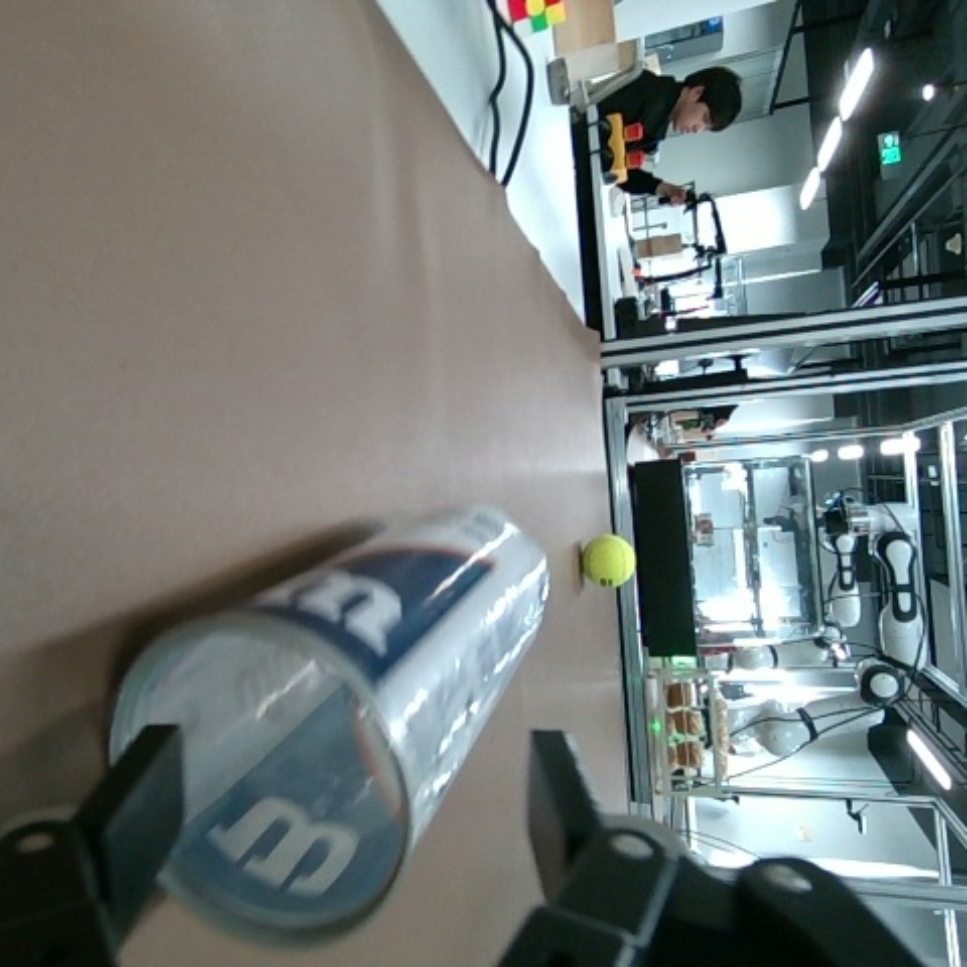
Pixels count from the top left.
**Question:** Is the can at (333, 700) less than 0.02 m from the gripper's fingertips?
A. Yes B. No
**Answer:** B

